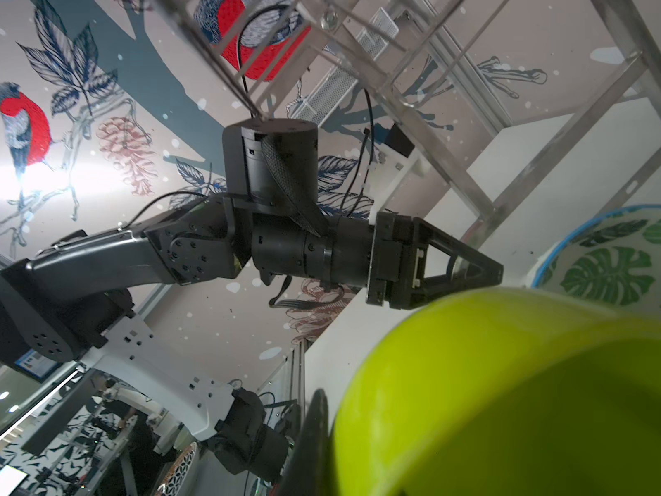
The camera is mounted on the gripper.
Where along the depth axis is the spot at (193, 410), counting from the camera in inches? Tell me briefly. Estimated at 16.3 in.
Please estimate how far the spot at (193, 410) lies from the spot at (135, 320). [inches] Answer in a sentence. The distance is about 5.8 in.
The spot at (105, 168) closer than the spot at (46, 263)? No.
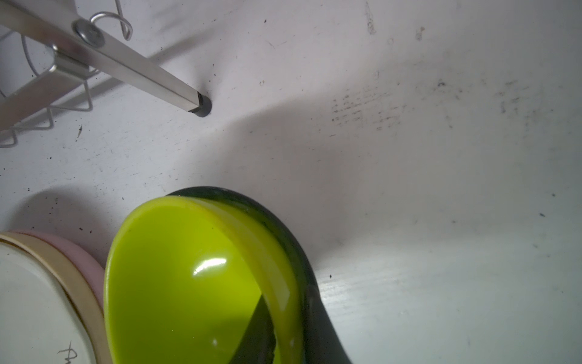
Where along the depth axis is the spot at (113, 188), counting from the camera in inches? Tell me briefly. Estimated at 7.3 in.
Please estimate how far the spot at (51, 283) lies from the spot at (468, 320). [inches] Answer in a sentence. The distance is about 11.0 in.
